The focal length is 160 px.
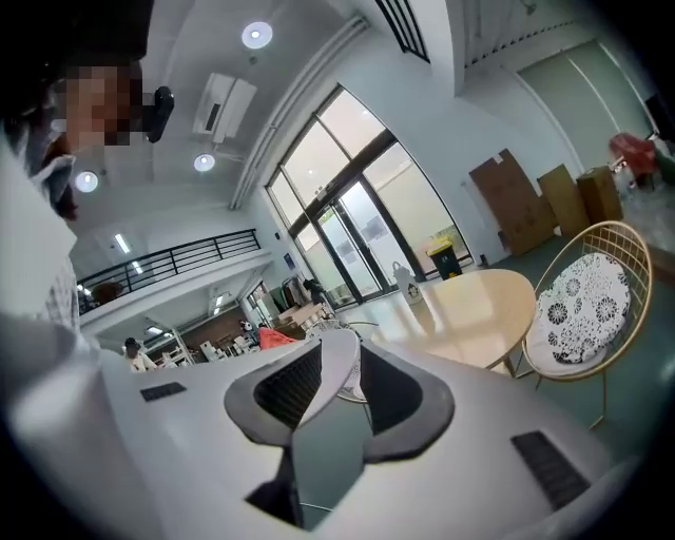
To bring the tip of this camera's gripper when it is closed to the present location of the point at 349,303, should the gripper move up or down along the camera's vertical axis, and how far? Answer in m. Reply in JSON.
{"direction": "down", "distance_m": 0.917}

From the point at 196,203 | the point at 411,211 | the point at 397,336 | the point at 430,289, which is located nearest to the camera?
the point at 397,336

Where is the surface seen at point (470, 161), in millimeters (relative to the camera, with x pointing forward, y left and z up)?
(1490, -1738, 1346)

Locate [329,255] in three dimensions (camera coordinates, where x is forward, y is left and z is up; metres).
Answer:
(3.722, 0.180, 0.224)

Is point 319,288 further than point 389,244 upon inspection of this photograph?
Yes

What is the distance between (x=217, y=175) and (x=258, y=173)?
1266mm

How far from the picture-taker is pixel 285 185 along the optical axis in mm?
3979

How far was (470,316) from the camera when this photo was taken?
13.70 inches

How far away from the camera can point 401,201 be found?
8.374 feet

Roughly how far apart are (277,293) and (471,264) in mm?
4472

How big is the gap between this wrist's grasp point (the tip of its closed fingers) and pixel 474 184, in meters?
2.58

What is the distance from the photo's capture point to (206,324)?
16.800 ft

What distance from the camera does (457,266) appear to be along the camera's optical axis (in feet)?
6.45

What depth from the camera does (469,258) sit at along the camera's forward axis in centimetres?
212.9

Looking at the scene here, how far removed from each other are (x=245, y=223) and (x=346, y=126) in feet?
13.24

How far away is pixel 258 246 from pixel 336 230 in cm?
282.2

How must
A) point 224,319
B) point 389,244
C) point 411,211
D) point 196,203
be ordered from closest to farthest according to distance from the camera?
point 411,211 → point 389,244 → point 196,203 → point 224,319

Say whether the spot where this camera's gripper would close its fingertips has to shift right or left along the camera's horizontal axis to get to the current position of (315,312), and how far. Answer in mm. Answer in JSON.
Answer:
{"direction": "left", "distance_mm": 450}

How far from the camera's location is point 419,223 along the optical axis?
2494 millimetres

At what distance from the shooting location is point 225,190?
165.35 inches

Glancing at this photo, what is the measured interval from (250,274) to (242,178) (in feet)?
9.99

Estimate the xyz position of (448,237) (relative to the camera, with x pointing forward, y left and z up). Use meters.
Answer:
(2.281, -1.821, 0.449)

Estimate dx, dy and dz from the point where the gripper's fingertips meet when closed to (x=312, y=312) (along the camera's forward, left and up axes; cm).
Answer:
(310.3, 50.2, -93.1)

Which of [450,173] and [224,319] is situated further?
[224,319]

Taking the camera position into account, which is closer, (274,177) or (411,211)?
(411,211)

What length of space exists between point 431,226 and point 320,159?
270.6cm

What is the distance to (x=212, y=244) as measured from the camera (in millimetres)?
3739
